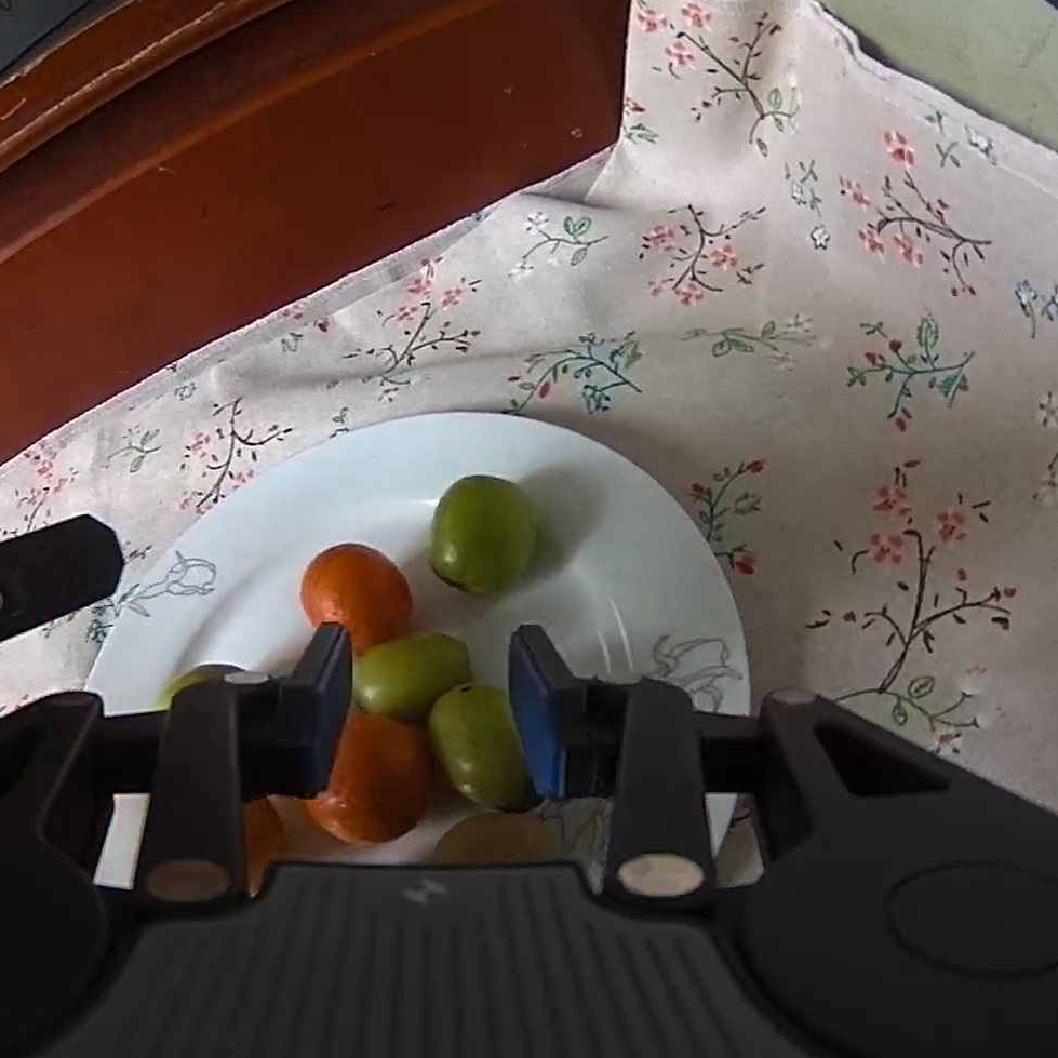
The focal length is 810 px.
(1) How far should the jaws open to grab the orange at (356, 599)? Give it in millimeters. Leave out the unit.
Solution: 29
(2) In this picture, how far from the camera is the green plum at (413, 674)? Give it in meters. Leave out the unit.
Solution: 0.198
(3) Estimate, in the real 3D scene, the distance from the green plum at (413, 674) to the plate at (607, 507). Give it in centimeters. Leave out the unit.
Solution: 7.2
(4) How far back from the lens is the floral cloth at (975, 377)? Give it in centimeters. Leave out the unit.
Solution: 19.6
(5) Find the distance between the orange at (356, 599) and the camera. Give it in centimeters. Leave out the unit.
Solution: 21.2
